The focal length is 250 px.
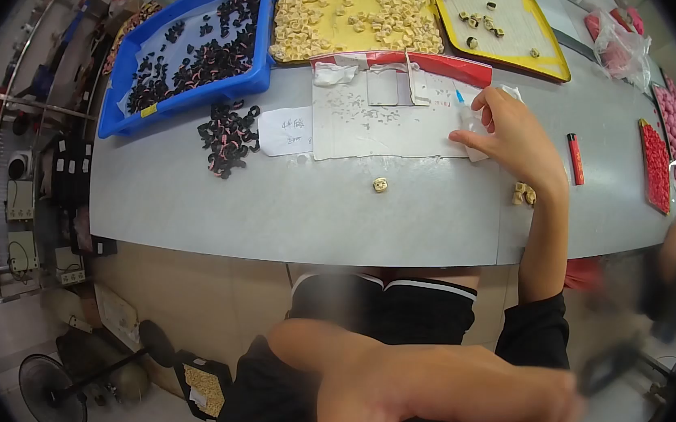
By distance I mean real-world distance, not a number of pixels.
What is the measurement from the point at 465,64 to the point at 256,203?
1.059 feet

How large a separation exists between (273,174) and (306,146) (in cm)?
5.4

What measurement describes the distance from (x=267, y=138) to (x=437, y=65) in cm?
23.0

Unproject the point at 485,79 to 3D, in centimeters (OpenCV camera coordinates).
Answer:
(18.9, -17.0, 24.7)

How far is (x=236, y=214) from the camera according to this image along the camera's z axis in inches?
12.29

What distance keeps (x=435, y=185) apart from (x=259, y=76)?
0.793ft

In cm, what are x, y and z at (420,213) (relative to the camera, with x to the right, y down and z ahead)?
(9.8, 0.3, 28.3)

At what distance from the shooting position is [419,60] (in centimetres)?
25.0

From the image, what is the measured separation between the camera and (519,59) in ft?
0.812

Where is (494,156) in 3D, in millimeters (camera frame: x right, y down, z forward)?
(154, -54, 207)

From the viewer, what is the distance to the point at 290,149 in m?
0.298

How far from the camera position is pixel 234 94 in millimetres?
287

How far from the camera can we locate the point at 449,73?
0.258 meters

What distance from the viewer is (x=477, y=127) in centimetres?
25.2

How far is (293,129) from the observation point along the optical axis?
296 millimetres

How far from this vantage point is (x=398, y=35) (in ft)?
0.902

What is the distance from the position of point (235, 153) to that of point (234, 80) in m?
0.097
